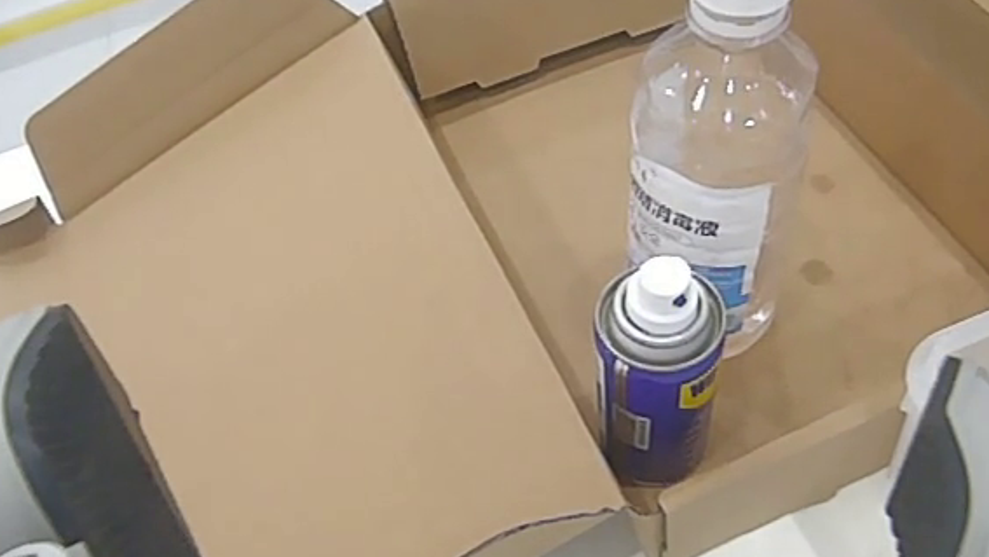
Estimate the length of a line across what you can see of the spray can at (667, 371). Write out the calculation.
True size: about 3.9 cm
Endpoints: (599, 371), (716, 371)
Size in pixels = 716 - 599 = 117 px
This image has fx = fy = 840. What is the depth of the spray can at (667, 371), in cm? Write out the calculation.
Distance = focal length * true size / size in pixels = 840 * 3.9 / 117 = 28.0 cm
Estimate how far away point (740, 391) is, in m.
0.362
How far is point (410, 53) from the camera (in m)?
0.456
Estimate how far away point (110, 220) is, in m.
0.442
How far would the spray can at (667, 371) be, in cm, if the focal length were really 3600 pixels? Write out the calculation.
Distance = focal length * true size / size in pixels = 3600 * 3.9 / 117 = 120.0 cm
